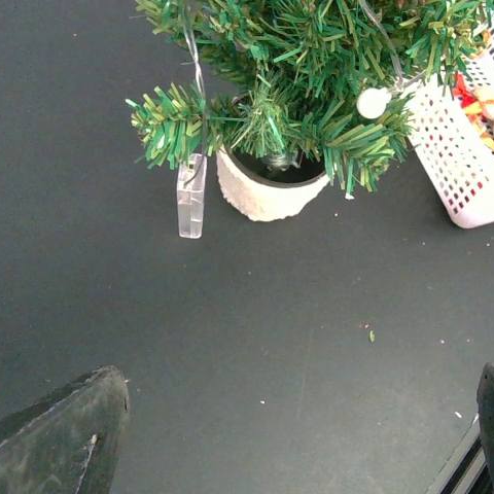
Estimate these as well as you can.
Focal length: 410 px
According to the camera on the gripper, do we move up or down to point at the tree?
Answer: up
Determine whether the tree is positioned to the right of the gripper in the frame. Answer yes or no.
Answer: no
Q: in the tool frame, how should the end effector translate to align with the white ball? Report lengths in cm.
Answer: 3.4 right and 5.1 up
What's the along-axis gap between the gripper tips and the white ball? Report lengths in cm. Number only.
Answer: 15.0
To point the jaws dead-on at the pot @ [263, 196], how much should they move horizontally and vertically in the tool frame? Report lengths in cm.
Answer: 3.4 left and 2.7 down
